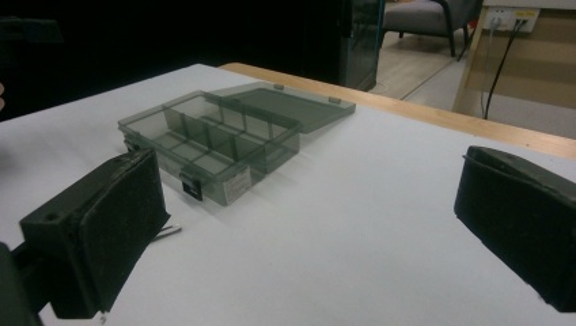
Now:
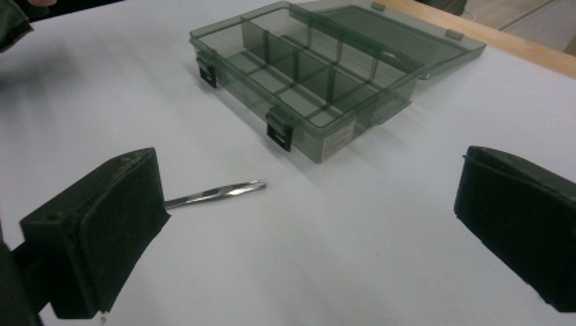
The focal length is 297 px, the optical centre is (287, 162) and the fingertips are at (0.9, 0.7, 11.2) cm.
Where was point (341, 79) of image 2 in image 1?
[240, 141]
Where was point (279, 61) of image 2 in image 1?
[198, 136]
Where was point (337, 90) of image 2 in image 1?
[240, 150]
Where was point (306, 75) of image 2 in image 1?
[218, 143]
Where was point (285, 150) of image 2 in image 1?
[199, 200]
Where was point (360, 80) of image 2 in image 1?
[261, 141]
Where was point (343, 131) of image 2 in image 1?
[240, 176]
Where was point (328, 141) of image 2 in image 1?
[228, 186]
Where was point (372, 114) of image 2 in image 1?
[266, 162]
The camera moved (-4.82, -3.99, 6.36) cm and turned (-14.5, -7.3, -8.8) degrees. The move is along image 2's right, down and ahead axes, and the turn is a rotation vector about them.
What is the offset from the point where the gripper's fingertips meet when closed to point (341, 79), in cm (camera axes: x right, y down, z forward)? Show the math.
Match in image 1: (240, 141)
Lens distortion: small
Without the rotation = (240, 141) rotated by (14.5, 7.3, 8.8) degrees = (287, 59)
Shift in x = 287 - 341 = -54 px
Pixels from centre = 287 - 287 = 0 px
Depth = (focal length · move right - pixels from centre · move ahead) / shift = (297 · (-4.82) - 0 · 6.36) / (-54) = (-1431.54 - 0) / (-54) = -1431.54 / (-54) = 26.5 cm
Right of the camera = (x - centre x) · depth / focal length = (341 - 287) · 26.5 / 297 = 4.8 cm
Down from the camera = (y - centre y) · depth / focal length = (79 - 162) · 26.5 / 297 = -7.4 cm
Offset = (right, down, depth) - fingertips = (4.8, -7.4, 26.5) - (0.9, 0.7, 11.2) = (3.9, -8.1, 15.3) cm
Between the fingers? no
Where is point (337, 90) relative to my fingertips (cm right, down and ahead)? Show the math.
Match in image 1: (240, 150)
Lens distortion: small
Without the rotation = (240, 150) rotated by (14.5, 7.3, 8.8) degrees = (285, 69)
Shift in x = 285 - 337 = -52 px
Pixels from centre = 285 - 287 = -2 px
Depth = (focal length · move right - pixels from centre · move ahead) / shift = (297 · (-4.82) - (-2) · 6.36) / (-52) = (-1431.54 - (-12.72)) / (-52) = -1418.82 / (-52) = 27.3 cm
Right of the camera = (x - centre x) · depth / focal length = (337 - 287) · 27.3 / 297 = 4.6 cm
Down from the camera = (y - centre y) · depth / focal length = (90 - 162) · 27.3 / 297 = -6.6 cm
Offset = (right, down, depth) - fingertips = (4.6, -6.6, 27.3) - (0.9, 0.7, 11.2) = (3.7, -7.3, 16.1) cm
Between the fingers? no
